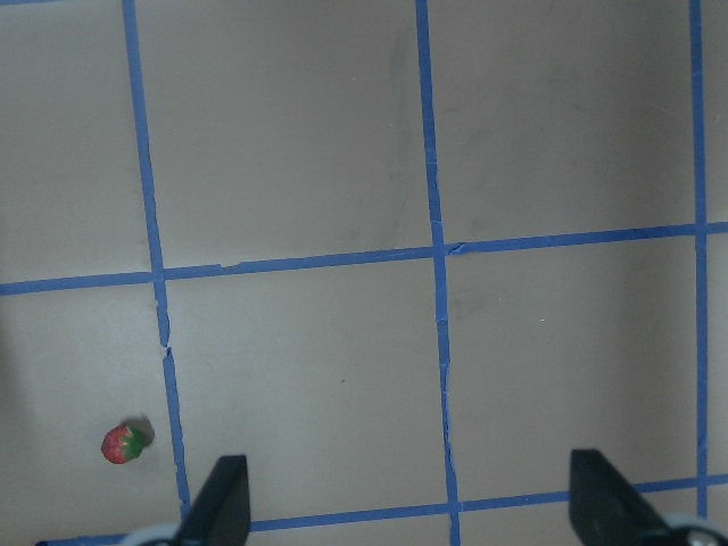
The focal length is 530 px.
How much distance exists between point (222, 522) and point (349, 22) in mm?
416

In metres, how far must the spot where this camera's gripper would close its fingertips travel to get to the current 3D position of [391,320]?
0.306

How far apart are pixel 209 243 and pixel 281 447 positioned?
191 millimetres

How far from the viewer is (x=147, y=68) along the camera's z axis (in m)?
0.436

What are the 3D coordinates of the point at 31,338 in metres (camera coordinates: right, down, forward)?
(-0.289, 0.055, 0.455)

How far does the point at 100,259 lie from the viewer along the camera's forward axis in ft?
1.478

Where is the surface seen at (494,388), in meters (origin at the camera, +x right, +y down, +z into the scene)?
(0.116, 0.102, 0.475)

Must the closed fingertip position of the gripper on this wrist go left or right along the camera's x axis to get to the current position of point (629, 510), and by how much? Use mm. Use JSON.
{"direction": "right", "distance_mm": 45}

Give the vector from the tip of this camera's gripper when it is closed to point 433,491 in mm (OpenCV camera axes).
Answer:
(50, 141, 322)

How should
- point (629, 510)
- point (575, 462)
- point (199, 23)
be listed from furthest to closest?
point (199, 23) > point (575, 462) > point (629, 510)

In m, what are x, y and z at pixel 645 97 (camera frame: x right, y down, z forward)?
(0.241, -0.154, 0.454)

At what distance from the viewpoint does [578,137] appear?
0.455 metres

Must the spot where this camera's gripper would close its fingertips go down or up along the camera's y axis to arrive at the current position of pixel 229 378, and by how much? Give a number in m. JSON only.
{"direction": "down", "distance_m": 0.033}

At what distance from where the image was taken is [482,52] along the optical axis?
1.460 ft

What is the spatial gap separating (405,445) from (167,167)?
31.9 cm

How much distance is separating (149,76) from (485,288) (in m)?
0.336

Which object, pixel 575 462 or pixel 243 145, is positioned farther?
pixel 243 145

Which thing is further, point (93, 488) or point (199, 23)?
point (93, 488)

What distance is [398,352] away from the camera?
1.537 ft

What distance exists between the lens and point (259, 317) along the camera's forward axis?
0.461 metres

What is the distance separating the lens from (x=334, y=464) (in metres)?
0.477

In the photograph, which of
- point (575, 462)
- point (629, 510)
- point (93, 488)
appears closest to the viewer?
point (629, 510)

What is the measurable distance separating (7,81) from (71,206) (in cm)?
11.3

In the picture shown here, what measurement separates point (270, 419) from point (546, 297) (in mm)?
268

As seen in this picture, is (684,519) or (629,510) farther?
(684,519)

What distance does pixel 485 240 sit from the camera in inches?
18.17

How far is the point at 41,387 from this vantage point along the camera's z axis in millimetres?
459
